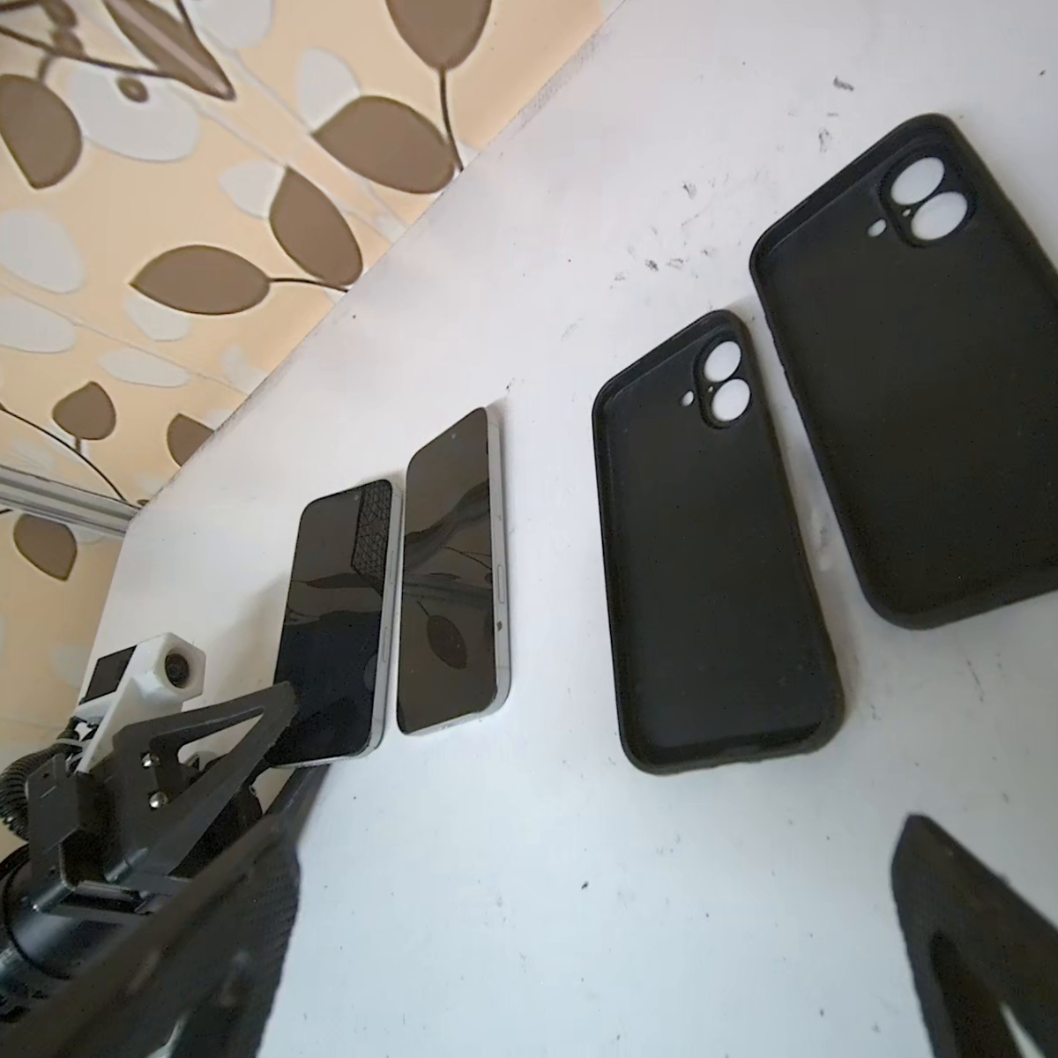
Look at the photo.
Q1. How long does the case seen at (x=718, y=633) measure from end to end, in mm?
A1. Estimated 153 millimeters.

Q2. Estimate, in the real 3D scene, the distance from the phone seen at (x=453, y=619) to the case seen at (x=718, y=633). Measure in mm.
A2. The distance is about 134 millimeters.

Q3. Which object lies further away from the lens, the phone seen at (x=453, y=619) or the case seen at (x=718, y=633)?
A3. That's the phone.

